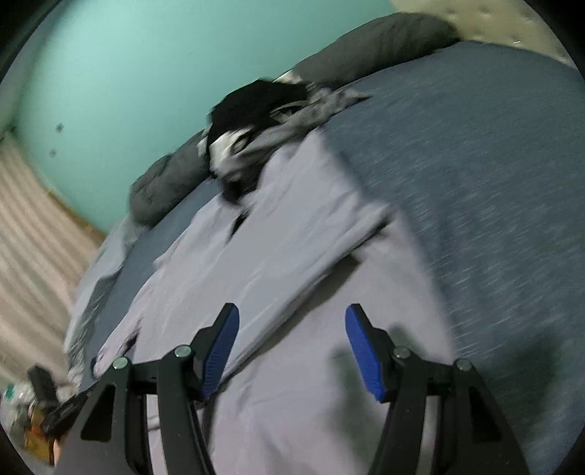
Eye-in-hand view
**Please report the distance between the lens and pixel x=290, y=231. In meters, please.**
0.274 m.

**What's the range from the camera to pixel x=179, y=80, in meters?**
0.823 m.

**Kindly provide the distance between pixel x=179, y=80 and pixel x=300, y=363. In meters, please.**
1.332 m.

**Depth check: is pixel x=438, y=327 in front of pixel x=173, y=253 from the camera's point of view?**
Yep.

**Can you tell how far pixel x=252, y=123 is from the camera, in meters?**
0.485 m.

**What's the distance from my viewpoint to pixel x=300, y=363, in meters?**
0.166 m.

